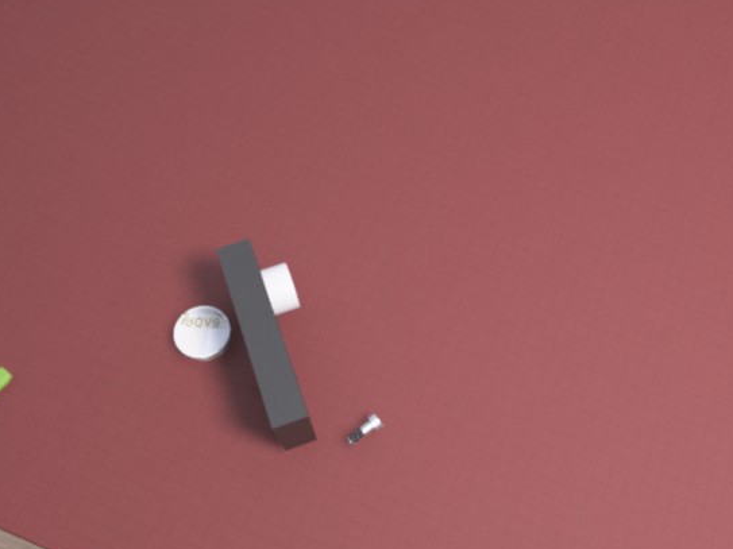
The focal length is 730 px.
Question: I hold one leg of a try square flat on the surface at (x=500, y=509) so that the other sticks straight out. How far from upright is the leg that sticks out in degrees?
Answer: about 0 deg

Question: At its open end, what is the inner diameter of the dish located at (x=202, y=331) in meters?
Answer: about 0.049 m

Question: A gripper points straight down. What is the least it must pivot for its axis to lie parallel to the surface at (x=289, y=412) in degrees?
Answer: about 90 deg

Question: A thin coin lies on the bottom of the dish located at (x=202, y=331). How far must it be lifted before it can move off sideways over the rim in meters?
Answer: about 0.011 m

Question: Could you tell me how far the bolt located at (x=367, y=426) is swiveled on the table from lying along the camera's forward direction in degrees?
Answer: about 55 deg

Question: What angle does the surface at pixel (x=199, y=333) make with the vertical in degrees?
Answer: about 90 deg

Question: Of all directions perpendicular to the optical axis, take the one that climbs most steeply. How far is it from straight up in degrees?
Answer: about 65 deg

